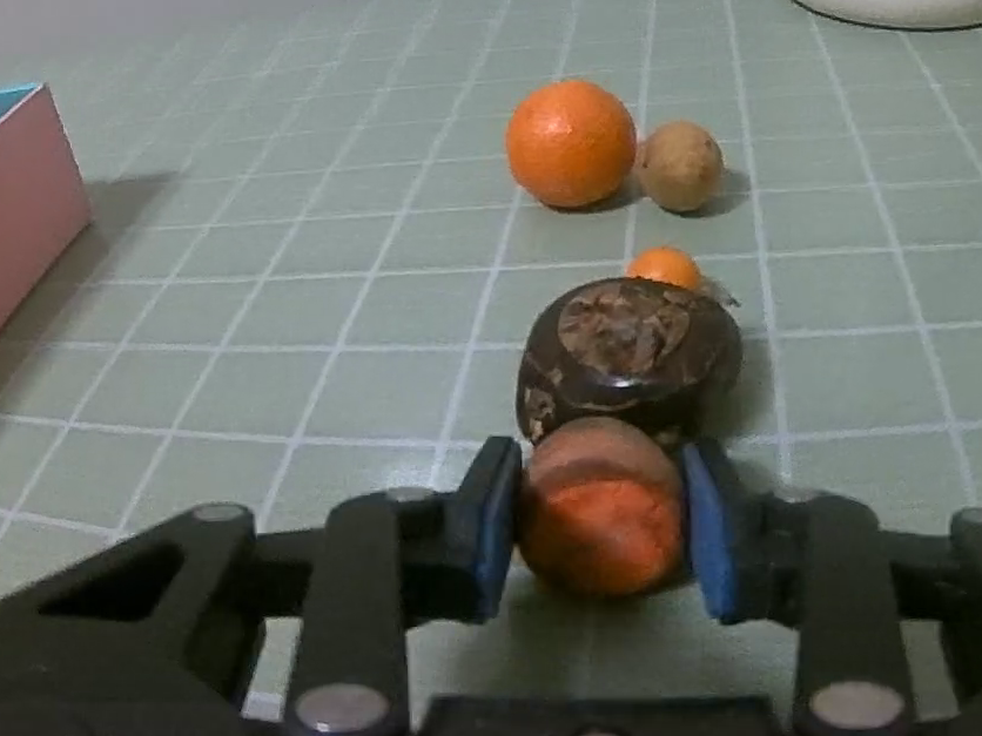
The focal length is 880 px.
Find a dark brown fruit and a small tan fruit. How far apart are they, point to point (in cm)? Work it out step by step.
Dark brown fruit: at (631, 357), depth ≈ 17.1 cm
Small tan fruit: at (680, 167), depth ≈ 25.0 cm
Difference across the image ≈ 4.8 cm
Depth difference = 25.0 − 17.1 = 7.9 cm
Total distance = √(difference across the image² + depth difference²) = √(4.8² + 7.9²) = 9.2 cm
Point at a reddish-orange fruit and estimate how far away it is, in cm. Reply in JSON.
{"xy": [604, 521], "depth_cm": 12.8}
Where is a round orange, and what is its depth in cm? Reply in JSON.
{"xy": [569, 143], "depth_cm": 25.5}
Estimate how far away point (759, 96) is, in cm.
32.8
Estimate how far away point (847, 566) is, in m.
0.080
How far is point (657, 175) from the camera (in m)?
0.253
